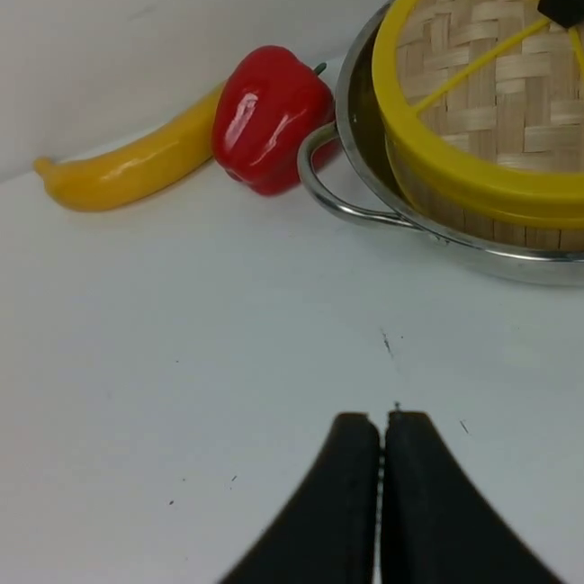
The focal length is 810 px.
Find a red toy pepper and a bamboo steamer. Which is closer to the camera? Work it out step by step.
Red toy pepper: pixel (270, 116), depth ≈ 51.7 cm
Bamboo steamer: pixel (576, 228), depth ≈ 41.7 cm
Compare the depths: 41.7 < 51.7
Closer: bamboo steamer
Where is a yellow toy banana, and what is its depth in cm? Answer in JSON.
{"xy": [125, 170], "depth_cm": 55.3}
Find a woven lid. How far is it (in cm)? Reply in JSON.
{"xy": [549, 106], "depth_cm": 42.5}
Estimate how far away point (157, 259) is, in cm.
54.4
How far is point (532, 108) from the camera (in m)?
0.426
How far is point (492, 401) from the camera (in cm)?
44.1
